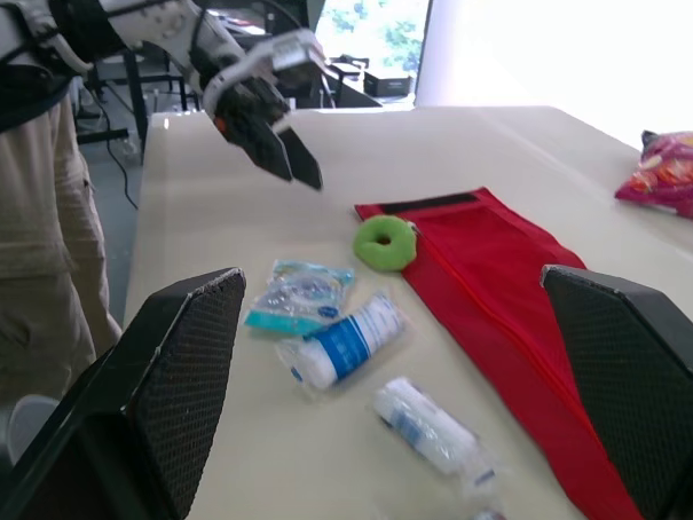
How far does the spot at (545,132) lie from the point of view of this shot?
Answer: 31.3 inches
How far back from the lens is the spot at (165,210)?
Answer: 21.3 inches
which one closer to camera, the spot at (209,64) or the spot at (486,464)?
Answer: The spot at (486,464)
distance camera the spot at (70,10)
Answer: 14.7 inches
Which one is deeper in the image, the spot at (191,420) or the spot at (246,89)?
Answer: The spot at (246,89)
